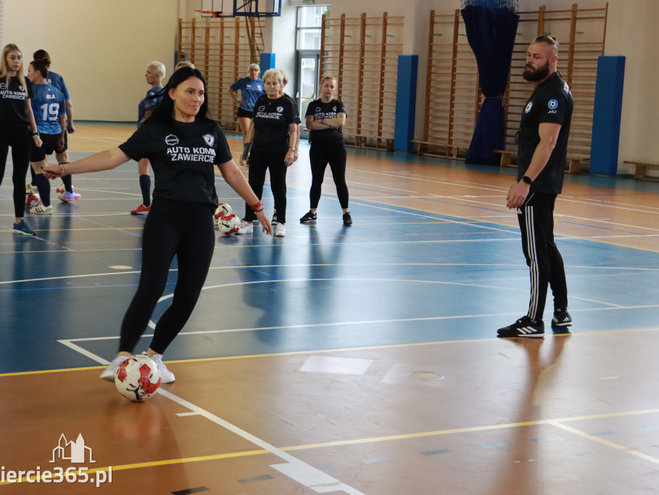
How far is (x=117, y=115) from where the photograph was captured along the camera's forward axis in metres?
31.2

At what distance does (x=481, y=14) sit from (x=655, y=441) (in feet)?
54.2

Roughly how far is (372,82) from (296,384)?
2009 centimetres

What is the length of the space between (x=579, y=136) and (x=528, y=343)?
47.3 ft

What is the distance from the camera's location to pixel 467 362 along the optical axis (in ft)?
16.8

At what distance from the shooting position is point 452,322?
6.09 m

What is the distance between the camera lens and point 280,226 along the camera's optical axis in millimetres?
9505

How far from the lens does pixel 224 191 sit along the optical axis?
1309 cm

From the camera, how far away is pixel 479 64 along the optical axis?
19783 millimetres

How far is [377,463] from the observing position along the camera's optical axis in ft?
11.7

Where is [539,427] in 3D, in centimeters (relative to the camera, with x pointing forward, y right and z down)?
(409, 96, 82)

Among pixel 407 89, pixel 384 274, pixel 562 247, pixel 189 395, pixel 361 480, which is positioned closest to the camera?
pixel 361 480

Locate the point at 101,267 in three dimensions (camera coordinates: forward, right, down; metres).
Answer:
(7.51, -1.91, 0.17)

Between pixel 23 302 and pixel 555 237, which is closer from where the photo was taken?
pixel 23 302

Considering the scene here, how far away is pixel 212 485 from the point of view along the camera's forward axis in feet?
10.7

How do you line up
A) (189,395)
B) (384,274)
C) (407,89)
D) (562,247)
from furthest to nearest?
(407,89) > (562,247) > (384,274) > (189,395)

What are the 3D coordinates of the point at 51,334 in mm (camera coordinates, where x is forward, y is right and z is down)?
(5347, -1656, 521)

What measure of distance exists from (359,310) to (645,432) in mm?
2612

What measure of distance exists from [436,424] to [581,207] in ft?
31.7

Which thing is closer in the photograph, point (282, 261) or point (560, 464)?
point (560, 464)

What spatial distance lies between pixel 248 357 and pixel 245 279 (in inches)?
88.0

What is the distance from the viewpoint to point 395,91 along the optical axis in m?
23.4

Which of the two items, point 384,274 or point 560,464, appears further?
point 384,274
